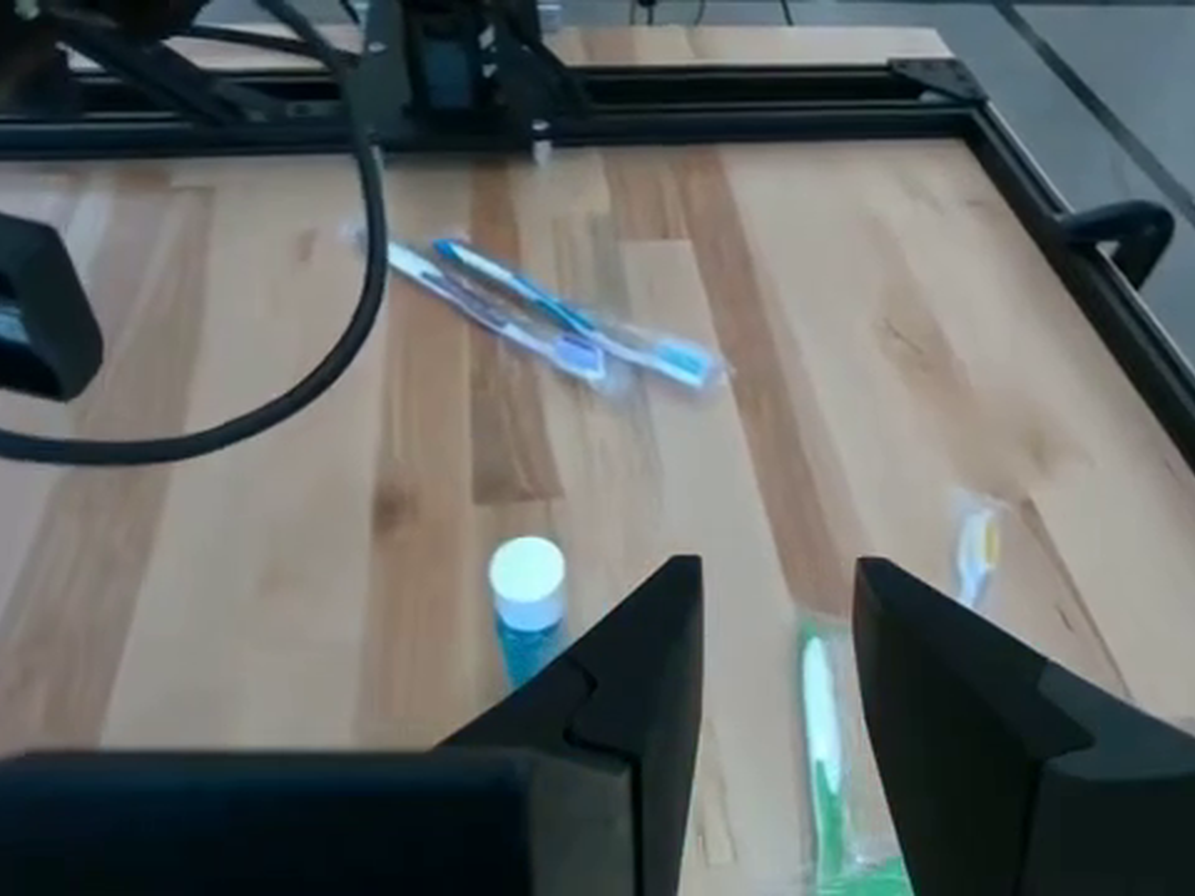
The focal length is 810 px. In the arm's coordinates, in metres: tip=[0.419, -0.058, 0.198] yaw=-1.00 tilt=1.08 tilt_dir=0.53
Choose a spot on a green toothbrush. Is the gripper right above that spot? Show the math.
Green toothbrush: at (822, 745)
Spot straight below the gripper: below the picture
Offset right in the picture ≈ 0.051 m
Offset up in the picture ≈ 0.057 m
Picture right, in the arm's axes = (cos(yaw), sin(yaw)) = (cos(-1.00), sin(-1.00)) = (0.540, -0.841)
Picture up, in the arm's axes = (-sin(yaw), cos(yaw)) = (0.841, 0.540)
Move = offset right · picture right + offset up · picture up = 0.051 · (0.540, -0.841) + 0.057 · (0.841, 0.540) = (0.075, -0.012) m
Target = tip + move = (0.419, -0.058) + (0.075, -0.012) = (0.494, -0.070) m
Distance to move = √(0.075² + (-0.012)²) = 0.076 m
Lined up (within 0.02 m)? 0.076 ≥ 0.02, so no
